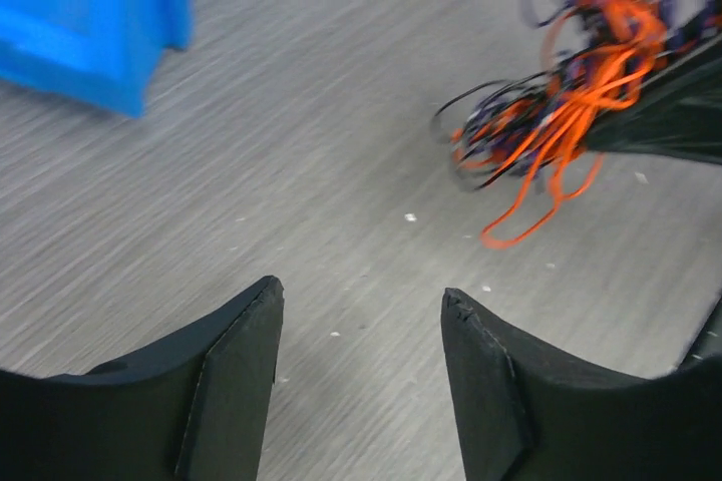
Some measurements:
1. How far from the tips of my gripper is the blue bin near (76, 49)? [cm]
15.2 centimetres away.
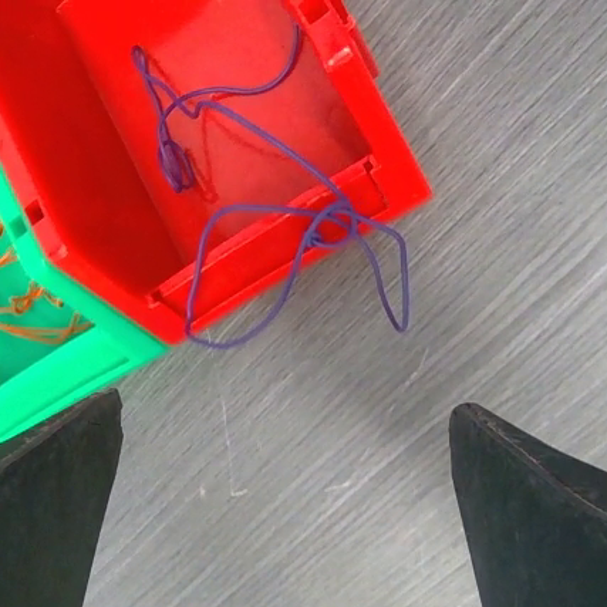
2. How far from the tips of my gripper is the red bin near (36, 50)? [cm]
19.7 centimetres away.
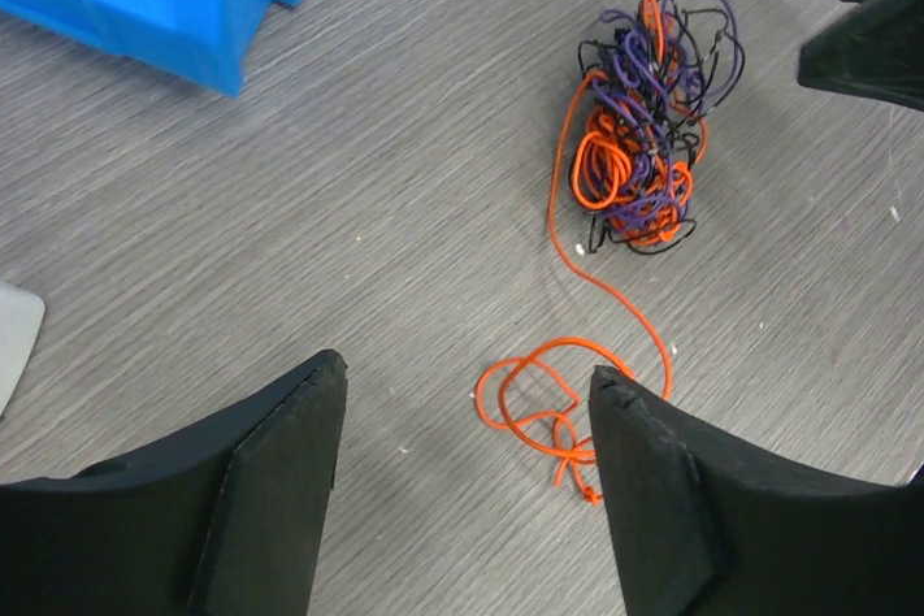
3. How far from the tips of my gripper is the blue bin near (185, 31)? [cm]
13.5 centimetres away.
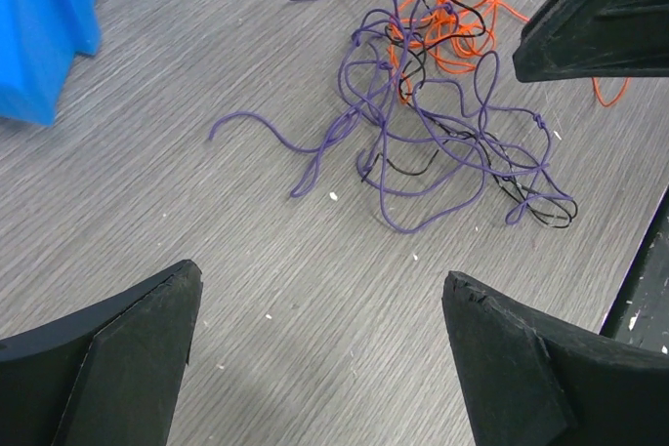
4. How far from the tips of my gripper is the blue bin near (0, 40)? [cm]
15.4 centimetres away.
